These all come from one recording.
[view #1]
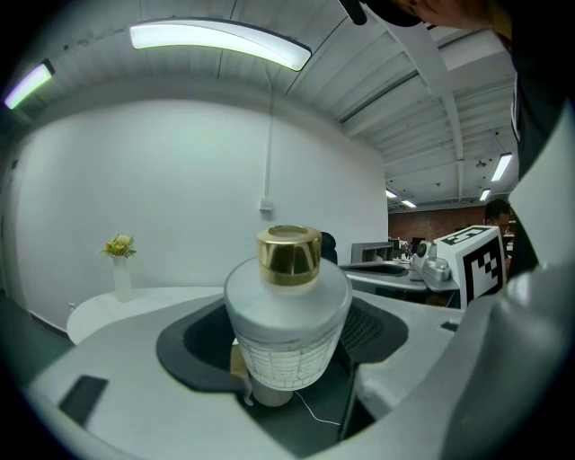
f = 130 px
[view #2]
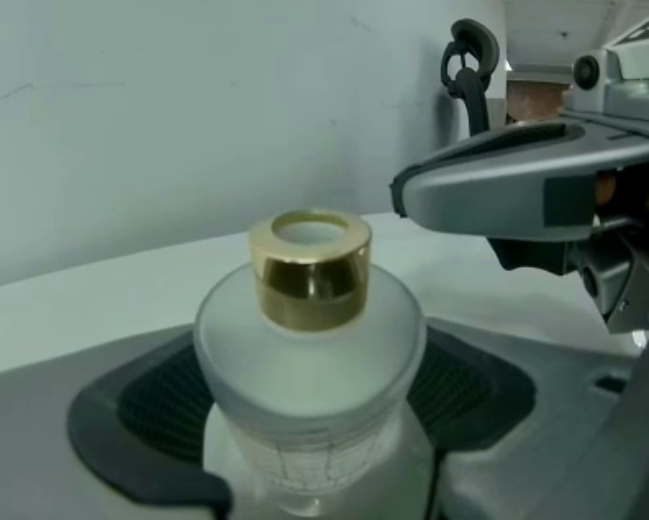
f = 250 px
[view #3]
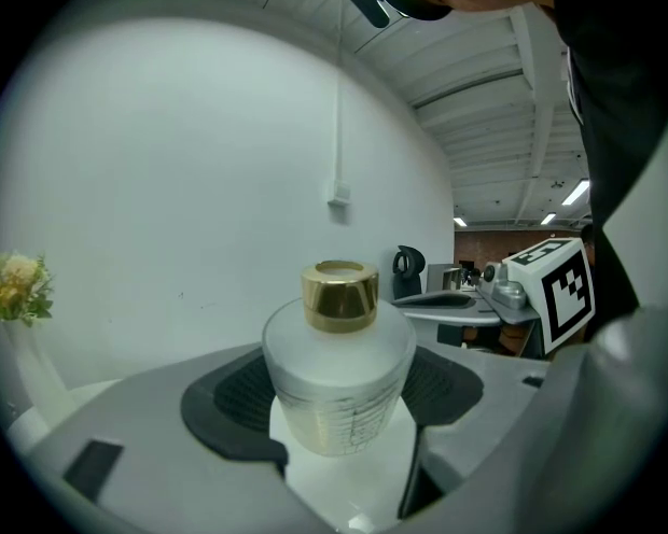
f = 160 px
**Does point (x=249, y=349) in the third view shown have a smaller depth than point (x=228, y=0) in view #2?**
yes

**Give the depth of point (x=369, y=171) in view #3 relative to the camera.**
0.739 metres

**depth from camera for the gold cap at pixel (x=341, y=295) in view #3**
0.058 metres

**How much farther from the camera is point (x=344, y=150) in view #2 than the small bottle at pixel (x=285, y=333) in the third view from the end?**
0.359 metres

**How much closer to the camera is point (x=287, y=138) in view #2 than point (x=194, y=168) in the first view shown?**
0.424 metres

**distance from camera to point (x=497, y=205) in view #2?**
0.079 metres

